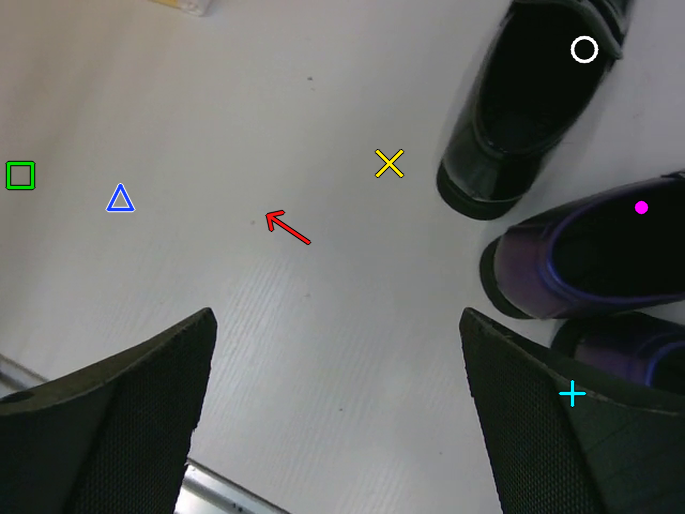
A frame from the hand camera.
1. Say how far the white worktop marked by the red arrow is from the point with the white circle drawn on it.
267 mm.
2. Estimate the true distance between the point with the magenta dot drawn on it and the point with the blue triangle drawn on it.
418 mm.
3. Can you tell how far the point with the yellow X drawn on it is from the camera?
368 mm.
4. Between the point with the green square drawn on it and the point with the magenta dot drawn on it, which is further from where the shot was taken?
The point with the green square drawn on it.
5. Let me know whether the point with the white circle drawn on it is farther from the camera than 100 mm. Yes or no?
Yes.
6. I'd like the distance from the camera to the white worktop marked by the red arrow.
373 mm.
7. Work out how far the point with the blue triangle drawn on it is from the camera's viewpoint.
392 mm.
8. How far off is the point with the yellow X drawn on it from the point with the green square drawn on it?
360 mm.
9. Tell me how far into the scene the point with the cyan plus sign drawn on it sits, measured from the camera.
75 mm.
